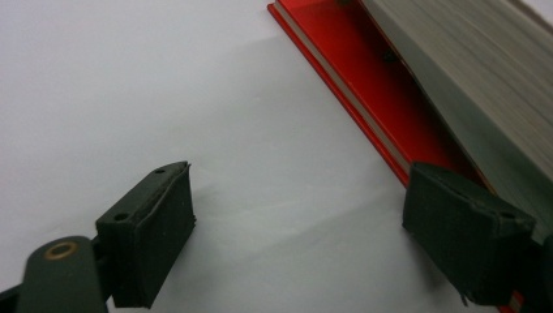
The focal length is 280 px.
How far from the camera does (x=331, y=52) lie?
0.432ft

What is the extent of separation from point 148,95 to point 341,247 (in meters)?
0.105

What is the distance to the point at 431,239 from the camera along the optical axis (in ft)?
0.259

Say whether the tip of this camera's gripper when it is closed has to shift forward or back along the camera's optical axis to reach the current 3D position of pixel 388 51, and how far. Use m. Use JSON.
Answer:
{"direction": "forward", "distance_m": 0.020}

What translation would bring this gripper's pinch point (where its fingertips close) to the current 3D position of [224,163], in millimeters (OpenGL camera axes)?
(-31, 5, -2)

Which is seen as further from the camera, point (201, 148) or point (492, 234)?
point (201, 148)

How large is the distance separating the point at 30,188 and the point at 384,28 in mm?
150

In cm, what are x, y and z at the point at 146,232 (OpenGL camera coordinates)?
(-2.9, -1.7, -6.3)

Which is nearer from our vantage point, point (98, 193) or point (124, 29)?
point (98, 193)

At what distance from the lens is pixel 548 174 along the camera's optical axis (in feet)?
0.198

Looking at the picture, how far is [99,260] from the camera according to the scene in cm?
6.0

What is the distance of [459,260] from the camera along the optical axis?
69mm

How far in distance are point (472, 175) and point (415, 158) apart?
0.78 inches

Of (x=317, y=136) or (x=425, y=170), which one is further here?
(x=317, y=136)

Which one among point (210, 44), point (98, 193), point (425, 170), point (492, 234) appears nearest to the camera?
point (492, 234)

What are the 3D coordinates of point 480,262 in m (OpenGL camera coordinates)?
(0.046, -0.024, -0.063)

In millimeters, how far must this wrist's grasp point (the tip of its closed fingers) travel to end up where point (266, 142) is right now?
20

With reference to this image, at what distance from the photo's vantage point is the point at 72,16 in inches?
5.81

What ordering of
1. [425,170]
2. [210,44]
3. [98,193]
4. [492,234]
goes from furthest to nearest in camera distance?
1. [210,44]
2. [98,193]
3. [425,170]
4. [492,234]

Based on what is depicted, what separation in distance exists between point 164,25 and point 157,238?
124mm

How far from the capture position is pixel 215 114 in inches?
4.95

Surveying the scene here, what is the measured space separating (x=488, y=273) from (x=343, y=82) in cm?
8.8

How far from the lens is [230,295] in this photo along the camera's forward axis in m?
0.093

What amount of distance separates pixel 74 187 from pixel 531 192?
0.144m

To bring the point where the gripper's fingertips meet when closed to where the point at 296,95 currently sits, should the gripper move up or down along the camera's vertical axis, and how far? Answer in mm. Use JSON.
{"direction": "up", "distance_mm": 36}

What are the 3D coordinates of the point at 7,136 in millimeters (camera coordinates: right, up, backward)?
(-110, 8, -114)

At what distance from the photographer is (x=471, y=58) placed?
6.9 cm
